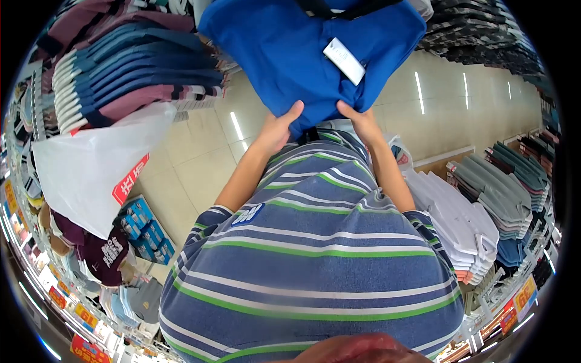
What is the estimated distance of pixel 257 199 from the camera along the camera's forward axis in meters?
0.312

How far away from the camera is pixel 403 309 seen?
12.9 centimetres

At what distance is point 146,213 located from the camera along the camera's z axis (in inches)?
64.80

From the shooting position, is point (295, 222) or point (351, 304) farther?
point (295, 222)

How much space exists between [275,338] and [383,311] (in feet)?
0.347

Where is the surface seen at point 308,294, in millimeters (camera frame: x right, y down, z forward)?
(24, 105, 156)

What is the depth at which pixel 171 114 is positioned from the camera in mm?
410

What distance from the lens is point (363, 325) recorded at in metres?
0.124

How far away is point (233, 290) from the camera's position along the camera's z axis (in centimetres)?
16.5

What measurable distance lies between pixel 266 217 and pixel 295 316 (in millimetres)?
129

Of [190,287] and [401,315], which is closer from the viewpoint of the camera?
[401,315]

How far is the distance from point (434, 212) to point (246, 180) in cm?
78.9

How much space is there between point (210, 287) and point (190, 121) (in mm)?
1479

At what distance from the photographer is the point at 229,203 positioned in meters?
0.387

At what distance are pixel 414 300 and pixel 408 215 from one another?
232 mm

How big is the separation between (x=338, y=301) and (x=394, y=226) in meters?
0.121

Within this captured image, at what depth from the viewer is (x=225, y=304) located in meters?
0.155

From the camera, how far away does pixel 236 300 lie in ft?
0.511

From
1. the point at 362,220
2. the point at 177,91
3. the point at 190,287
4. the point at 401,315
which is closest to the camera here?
the point at 401,315

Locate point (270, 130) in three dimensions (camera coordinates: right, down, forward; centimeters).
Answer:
(-2.4, -10.9, 35.0)

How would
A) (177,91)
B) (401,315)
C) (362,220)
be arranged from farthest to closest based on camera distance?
(177,91) → (362,220) → (401,315)

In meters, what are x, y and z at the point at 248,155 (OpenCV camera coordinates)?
(-0.070, -0.064, 0.375)

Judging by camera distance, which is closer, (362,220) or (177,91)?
(362,220)
